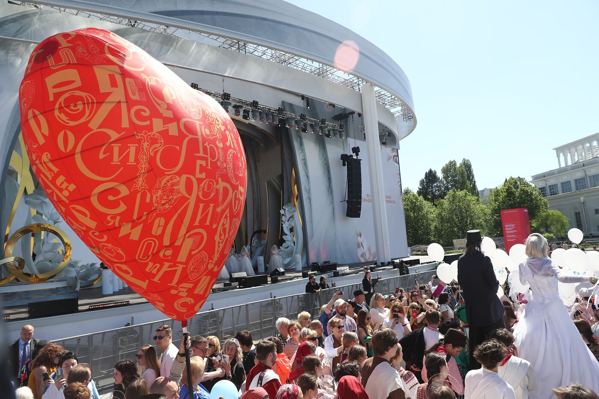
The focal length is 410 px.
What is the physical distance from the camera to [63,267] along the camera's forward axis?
1248 cm

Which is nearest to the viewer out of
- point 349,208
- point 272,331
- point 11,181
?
point 272,331

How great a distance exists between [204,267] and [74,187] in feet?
3.13

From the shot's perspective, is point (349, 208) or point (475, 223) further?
point (475, 223)

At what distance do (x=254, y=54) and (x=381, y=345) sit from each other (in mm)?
18960

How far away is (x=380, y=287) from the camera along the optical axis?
12922 millimetres

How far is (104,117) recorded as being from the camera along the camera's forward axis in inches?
98.3

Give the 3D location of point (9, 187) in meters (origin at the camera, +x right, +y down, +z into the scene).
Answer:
(-9.69, -0.39, 13.86)

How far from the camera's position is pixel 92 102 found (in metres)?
2.52

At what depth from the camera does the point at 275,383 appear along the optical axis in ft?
10.8

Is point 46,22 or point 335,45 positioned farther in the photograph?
point 335,45

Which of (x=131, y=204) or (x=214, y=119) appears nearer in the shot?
(x=131, y=204)

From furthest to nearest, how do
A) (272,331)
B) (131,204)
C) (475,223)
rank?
(475,223) → (272,331) → (131,204)

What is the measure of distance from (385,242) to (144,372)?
20035 mm

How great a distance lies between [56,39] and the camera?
2.71 metres

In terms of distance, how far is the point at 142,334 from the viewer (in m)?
7.47

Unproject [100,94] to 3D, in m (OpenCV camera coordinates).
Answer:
(-1.21, -0.64, 2.52)

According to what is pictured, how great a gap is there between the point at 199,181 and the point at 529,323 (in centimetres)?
342

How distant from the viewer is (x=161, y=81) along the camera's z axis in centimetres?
274

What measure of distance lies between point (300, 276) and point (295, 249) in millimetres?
4759

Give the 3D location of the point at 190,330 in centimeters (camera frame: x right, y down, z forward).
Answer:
(-222, 266, 841)

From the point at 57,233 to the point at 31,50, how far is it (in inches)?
268

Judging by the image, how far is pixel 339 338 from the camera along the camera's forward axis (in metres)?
4.85
